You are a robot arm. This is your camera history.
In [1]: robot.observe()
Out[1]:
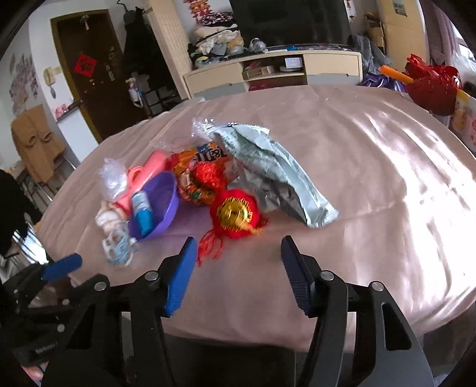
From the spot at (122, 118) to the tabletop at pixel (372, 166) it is 2.589 m.
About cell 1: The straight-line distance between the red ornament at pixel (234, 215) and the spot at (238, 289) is 0.050 m.
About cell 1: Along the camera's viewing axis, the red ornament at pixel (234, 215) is 0.123 m out.
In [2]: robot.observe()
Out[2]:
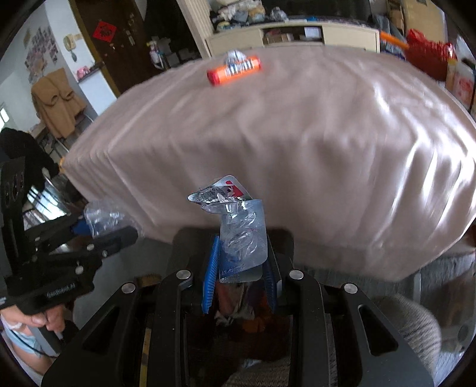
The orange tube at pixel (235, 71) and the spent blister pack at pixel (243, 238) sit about 0.280 m from each other.
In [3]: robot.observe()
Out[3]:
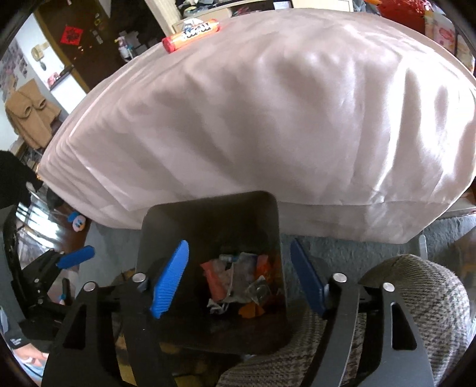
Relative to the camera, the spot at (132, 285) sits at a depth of 0.067 m.
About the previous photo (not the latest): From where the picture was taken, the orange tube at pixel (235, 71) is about 0.258 m away.
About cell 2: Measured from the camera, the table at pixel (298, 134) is 0.141 m away.
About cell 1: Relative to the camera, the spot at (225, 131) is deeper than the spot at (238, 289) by 0.049 m.
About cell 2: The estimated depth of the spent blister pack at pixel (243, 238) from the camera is 0.107 m.
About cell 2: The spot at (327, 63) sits 0.244 m from the camera.
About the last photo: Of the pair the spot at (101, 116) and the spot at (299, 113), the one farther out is the spot at (101, 116).
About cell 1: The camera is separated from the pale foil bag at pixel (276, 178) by 0.123 m.
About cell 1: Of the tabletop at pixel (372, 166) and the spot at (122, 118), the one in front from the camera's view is the tabletop at pixel (372, 166).
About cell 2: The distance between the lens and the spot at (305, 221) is 0.216 m.
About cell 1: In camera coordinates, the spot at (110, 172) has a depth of 0.151 m.
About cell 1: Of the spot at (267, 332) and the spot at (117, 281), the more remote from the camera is the spot at (117, 281).
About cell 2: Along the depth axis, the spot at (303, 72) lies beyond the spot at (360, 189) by 0.076 m.
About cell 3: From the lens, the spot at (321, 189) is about 0.184 m away.
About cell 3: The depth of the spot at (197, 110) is 0.133 m.
